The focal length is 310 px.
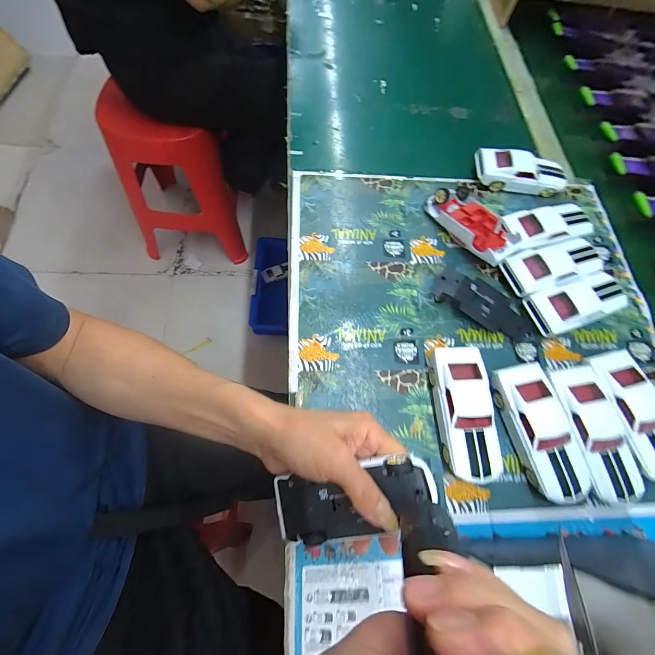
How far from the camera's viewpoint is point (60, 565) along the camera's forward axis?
30.5 centimetres

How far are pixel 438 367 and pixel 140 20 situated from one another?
2.939 feet

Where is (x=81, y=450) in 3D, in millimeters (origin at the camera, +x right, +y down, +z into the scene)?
(-250, 125, 320)

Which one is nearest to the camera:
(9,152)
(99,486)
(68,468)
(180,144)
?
(68,468)

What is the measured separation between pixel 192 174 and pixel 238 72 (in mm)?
289

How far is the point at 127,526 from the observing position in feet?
1.178

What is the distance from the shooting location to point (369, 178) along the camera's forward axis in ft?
1.475

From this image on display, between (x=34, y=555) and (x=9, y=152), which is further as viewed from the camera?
(x=9, y=152)

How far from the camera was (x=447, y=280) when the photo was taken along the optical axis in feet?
1.217

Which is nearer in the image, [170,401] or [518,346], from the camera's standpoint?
[170,401]

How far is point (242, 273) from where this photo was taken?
1208 millimetres

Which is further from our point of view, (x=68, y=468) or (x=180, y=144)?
(x=180, y=144)

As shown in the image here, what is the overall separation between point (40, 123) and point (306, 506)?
194.5cm

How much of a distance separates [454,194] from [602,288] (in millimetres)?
214

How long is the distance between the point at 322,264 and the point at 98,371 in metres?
0.262

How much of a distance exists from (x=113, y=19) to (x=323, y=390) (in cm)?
88.0

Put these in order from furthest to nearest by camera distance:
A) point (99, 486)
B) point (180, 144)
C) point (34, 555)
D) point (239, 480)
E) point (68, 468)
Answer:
point (180, 144) → point (239, 480) → point (99, 486) → point (68, 468) → point (34, 555)

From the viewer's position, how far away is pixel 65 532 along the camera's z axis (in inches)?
11.79

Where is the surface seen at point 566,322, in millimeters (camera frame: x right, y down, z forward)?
(268, -6, 353)

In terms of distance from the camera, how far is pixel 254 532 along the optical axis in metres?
0.987

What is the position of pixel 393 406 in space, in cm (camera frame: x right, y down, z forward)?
(7.0, 8.4, 33.5)

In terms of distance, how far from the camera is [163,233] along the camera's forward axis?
120.0 cm

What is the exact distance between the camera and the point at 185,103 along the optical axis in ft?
2.564
